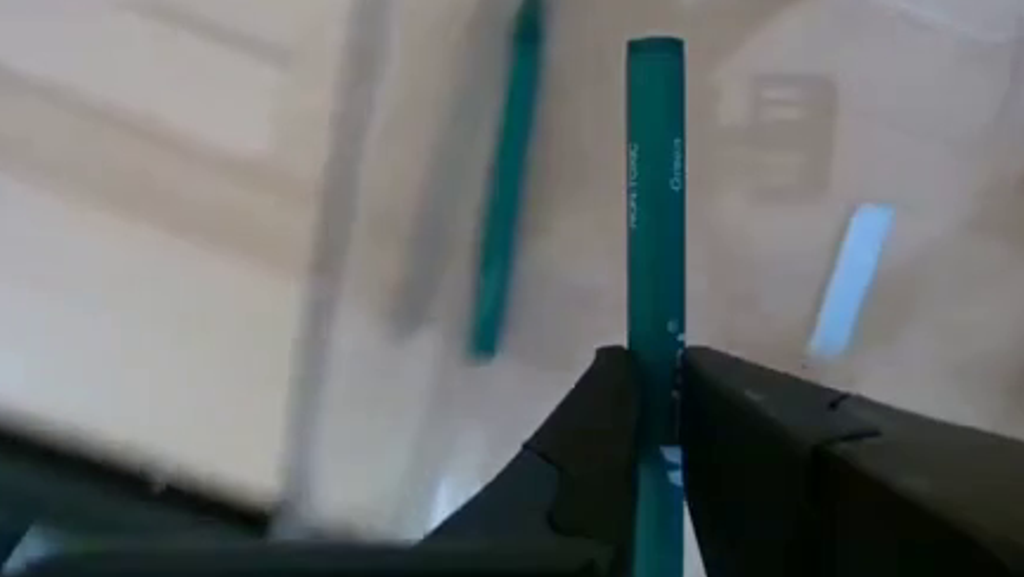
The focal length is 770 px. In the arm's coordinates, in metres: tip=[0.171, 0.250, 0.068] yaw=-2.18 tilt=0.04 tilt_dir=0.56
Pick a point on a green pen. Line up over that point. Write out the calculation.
Green pen: at (651, 247)
Spot straight below the gripper: (646, 204)
Offset right in the picture ≈ -0.002 m
Offset up in the picture ≈ 0.020 m, after correcting for the viewing angle (in raw pixels, the point is below the landing spot)
Picture right, in the arm's axes = (cos(yaw), sin(yaw)) = (cos(-2.18), sin(-2.18)) = (-0.572, -0.820)
Picture up, in the arm's axes = (-sin(yaw), cos(yaw)) = (0.820, -0.572)
Move = offset right × picture right + offset up × picture up = -0.002 × (-0.572, -0.820) + 0.020 × (0.820, -0.572) = (0.018, -0.010) m
Target = tip + move = (0.171, 0.250) + (0.018, -0.010) = (0.189, 0.240) m
Length of the move = √(0.018² + (-0.010)²) = 0.021 m
Lined up before the move (within 0.02 m)? 0.021 ≥ 0.02, so no
